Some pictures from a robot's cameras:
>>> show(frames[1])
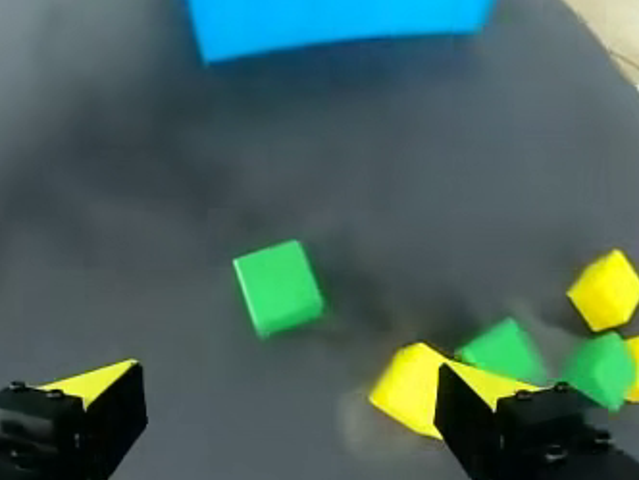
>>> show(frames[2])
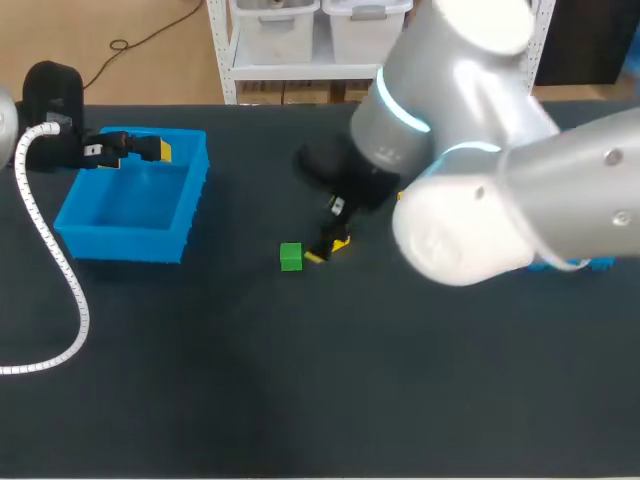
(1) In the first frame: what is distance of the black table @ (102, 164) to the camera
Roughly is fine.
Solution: ~0.21 m
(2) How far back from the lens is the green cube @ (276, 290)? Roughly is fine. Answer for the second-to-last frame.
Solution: ~0.17 m
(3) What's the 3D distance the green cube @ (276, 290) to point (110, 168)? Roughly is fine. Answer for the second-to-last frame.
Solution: ~0.13 m
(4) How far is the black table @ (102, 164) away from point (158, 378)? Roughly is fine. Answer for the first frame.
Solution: ~0.13 m
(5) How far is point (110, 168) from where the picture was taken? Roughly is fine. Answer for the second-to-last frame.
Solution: ~0.21 m
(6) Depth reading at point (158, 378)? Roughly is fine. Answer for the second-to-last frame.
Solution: ~0.17 m
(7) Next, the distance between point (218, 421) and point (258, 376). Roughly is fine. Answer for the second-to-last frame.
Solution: ~0.03 m
